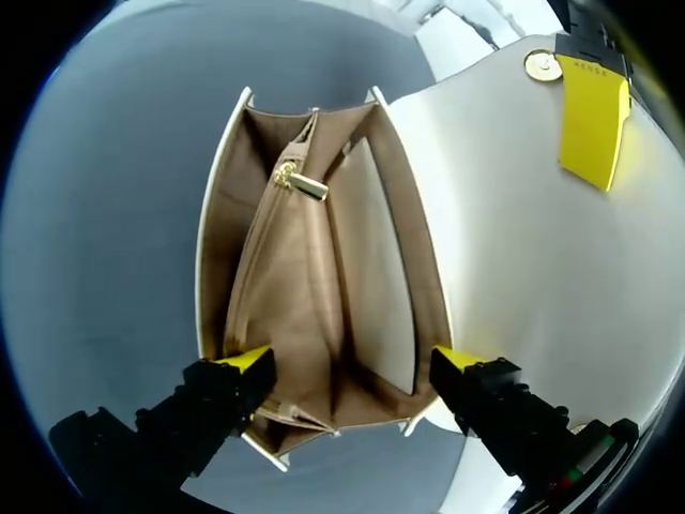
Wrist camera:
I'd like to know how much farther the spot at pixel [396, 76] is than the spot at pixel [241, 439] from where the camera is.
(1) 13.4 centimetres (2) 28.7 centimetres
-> 1
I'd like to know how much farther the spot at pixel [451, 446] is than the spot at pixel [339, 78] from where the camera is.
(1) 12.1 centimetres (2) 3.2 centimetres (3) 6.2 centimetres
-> 3
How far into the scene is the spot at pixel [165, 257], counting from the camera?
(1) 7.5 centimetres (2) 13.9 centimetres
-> 2
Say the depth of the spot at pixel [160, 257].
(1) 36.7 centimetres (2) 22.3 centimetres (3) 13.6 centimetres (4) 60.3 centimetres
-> 3
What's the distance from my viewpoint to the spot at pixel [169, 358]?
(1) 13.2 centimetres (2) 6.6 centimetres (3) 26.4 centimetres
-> 1
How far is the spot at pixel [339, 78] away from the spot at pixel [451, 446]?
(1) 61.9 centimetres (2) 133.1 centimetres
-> 1
